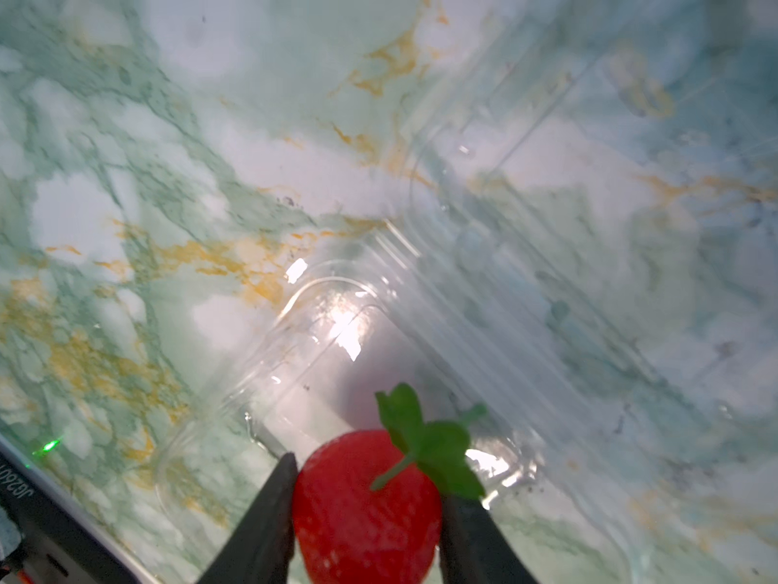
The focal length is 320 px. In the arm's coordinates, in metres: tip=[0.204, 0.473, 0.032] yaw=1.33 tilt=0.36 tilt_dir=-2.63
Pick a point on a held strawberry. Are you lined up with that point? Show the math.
Held strawberry: pixel (365, 509)
Spot straight below the gripper: (357, 471)
Offset right in the image ≈ 0.006 m
Offset up in the image ≈ 0.008 m (as if seen from straight overhead; perspective puts the point's pixel below the landing spot)
Image right, in the arm's axes = (cos(yaw), sin(yaw)) = (cos(1.33), sin(1.33)) = (0.238, 0.971)
Image up, in the arm's axes = (-sin(yaw), cos(yaw)) = (-0.971, 0.238)
Move = offset right · image right + offset up · image up = 0.006 · (0.238, 0.971) + 0.008 · (-0.971, 0.238) = (-0.006, 0.008) m
Goal = tip + move = (0.204, 0.473) + (-0.006, 0.008) = (0.198, 0.481) m
Distance to move = √((-0.006)² + 0.008²) = 0.010 m
Lined up (within 0.02 m)? 0.010 < 0.02, so yes
